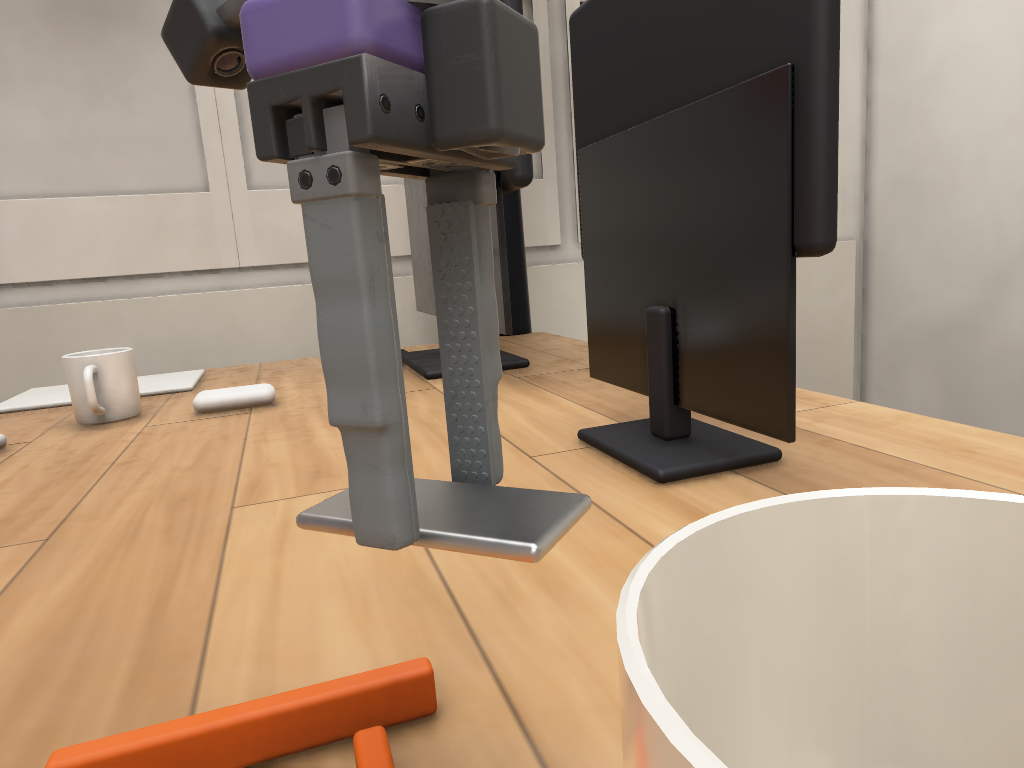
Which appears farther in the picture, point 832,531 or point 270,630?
point 270,630

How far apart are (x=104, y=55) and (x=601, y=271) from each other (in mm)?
1327

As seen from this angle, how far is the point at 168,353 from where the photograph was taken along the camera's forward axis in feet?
5.087

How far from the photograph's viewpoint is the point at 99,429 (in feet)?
2.965

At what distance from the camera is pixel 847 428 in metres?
0.653

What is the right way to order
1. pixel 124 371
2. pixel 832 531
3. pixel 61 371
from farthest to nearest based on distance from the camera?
pixel 61 371 > pixel 124 371 > pixel 832 531

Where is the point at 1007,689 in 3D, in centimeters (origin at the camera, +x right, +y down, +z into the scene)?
(10.3, 6.4, 14.2)

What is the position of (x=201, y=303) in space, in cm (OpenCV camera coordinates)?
(-70.7, -18.3, 155.7)

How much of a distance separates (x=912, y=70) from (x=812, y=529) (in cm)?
225.1

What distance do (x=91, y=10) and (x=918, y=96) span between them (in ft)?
6.770

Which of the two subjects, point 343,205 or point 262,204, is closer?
point 343,205

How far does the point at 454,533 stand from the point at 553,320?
165.8cm

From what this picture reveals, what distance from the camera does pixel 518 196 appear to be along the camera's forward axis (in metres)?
1.588

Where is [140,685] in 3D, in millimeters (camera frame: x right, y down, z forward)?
(-174, 142, 321)

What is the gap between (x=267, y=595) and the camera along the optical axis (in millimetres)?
401

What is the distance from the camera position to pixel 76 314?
4.859ft

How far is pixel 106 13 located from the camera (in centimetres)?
142.5

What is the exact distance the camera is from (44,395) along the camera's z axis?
1166mm

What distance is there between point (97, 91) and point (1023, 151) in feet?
6.985

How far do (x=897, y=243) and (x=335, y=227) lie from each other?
2235 millimetres

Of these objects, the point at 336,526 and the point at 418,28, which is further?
the point at 336,526

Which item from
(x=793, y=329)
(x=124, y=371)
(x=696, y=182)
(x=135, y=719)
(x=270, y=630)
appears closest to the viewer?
(x=135, y=719)

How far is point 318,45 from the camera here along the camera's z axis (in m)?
0.164
